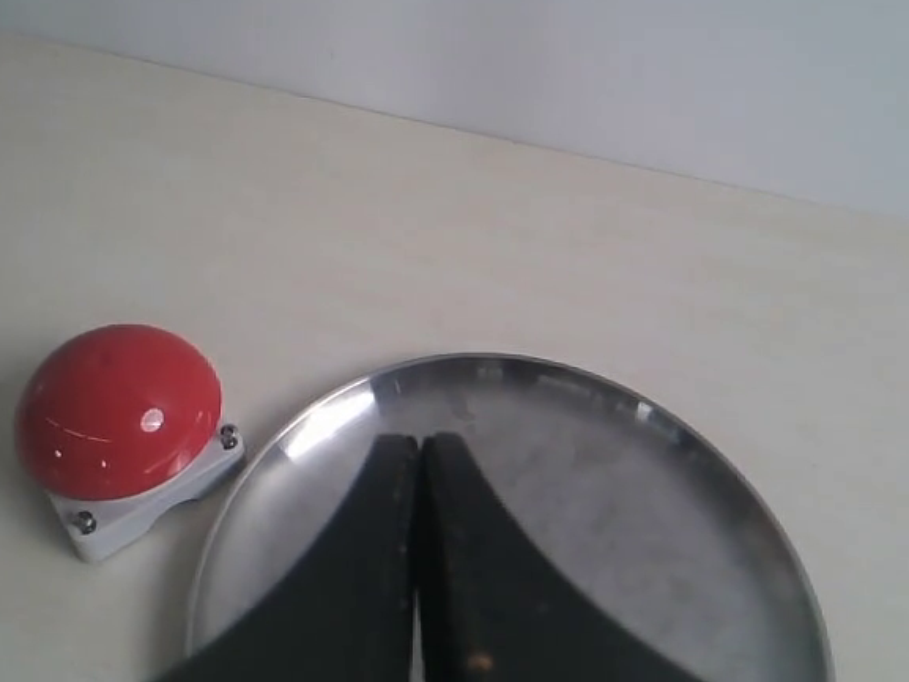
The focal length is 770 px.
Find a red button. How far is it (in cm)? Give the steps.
Position in the image: (117, 408)
Opposite edges: (71, 340), (174, 506)
Size in pixels = sqrt((174 - 71)^2 + (506 - 340)^2) = 195 px
Physical size ≈ 9.4 cm
Distance from the camera = focal length * physical size / size in pixels = 770 * 9.4 / 195 = 37.1 cm
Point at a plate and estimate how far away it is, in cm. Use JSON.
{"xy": [623, 558], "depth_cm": 36.6}
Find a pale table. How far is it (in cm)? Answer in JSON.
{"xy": [386, 229], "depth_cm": 56.0}
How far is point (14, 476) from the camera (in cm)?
39.9
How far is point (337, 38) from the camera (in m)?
0.640
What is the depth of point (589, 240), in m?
0.553
